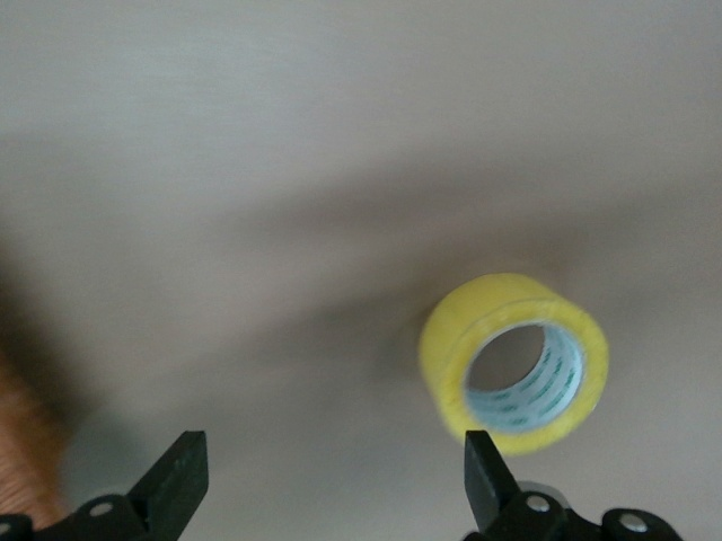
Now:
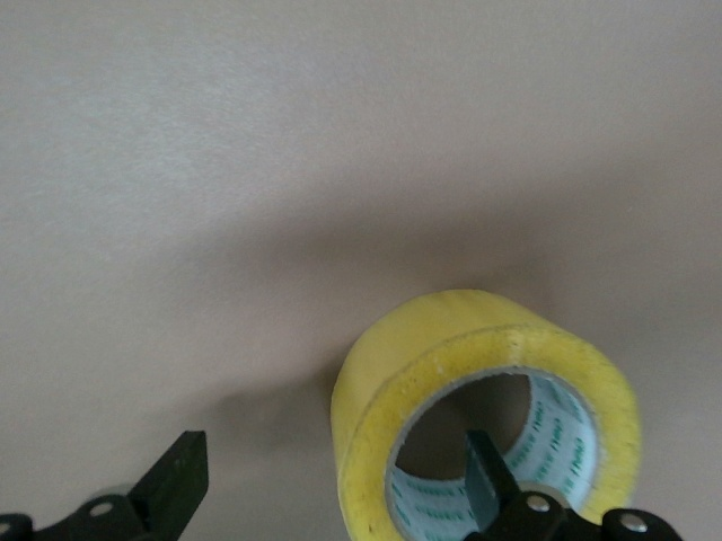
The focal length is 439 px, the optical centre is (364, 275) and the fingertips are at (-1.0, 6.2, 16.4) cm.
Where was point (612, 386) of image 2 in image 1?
[596, 338]
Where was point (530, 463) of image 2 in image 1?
[539, 384]
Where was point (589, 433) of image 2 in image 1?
[578, 366]
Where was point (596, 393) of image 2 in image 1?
[586, 342]
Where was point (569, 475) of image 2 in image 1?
[561, 391]
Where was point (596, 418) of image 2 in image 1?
[583, 357]
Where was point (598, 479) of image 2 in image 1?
[578, 392]
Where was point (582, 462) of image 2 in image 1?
[571, 383]
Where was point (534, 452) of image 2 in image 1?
[541, 378]
